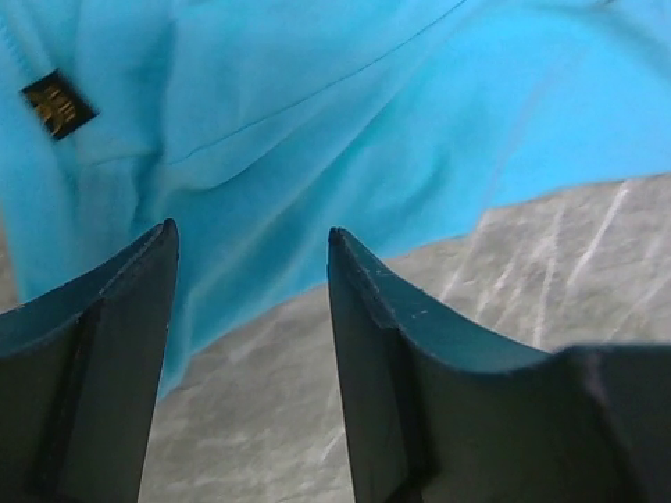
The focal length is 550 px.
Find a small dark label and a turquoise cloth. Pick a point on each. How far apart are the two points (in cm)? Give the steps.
Small dark label: at (54, 99), depth ~ 15.0 cm
Turquoise cloth: at (384, 38), depth ~ 18.8 cm
Offset in the image plane ~ 10.2 cm
Depth offset = 18.8 - 15.0 = 3.8 cm
Total distance = sqrt(offset in the image plane**2 + depth offset**2) = sqrt(10.2**2 + 3.8**2) = 10.9 cm
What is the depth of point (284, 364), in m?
0.22
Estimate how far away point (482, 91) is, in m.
0.21
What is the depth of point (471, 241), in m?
0.24
